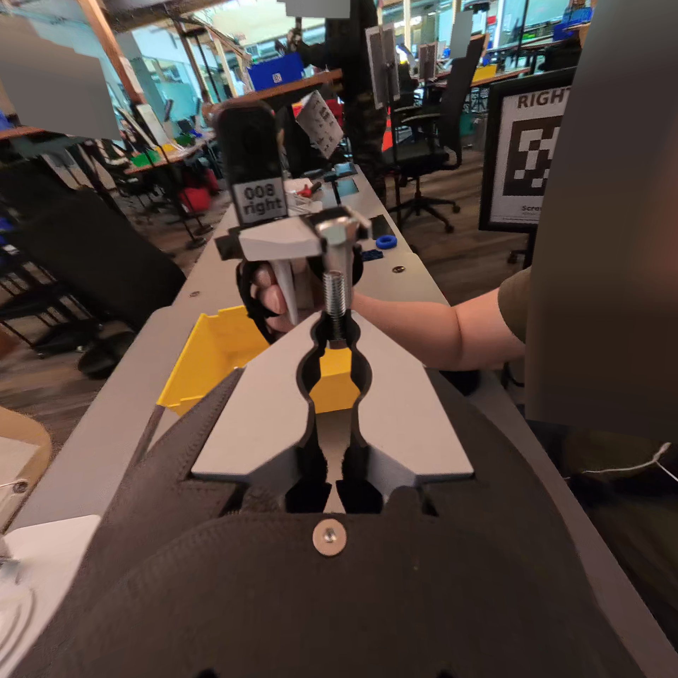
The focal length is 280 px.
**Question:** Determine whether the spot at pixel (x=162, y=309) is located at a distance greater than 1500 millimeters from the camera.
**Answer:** No

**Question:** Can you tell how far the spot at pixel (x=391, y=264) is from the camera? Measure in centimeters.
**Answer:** About 75.4 centimeters.

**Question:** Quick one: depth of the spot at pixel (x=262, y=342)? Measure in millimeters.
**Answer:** Approximately 593 millimeters.

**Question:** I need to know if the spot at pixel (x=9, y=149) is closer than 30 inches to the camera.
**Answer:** No

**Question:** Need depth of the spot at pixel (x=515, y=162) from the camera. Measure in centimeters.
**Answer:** The camera is 62.9 centimeters from the spot at pixel (x=515, y=162).

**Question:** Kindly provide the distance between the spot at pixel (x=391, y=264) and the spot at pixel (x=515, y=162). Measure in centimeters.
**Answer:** They're about 34.1 centimeters apart.

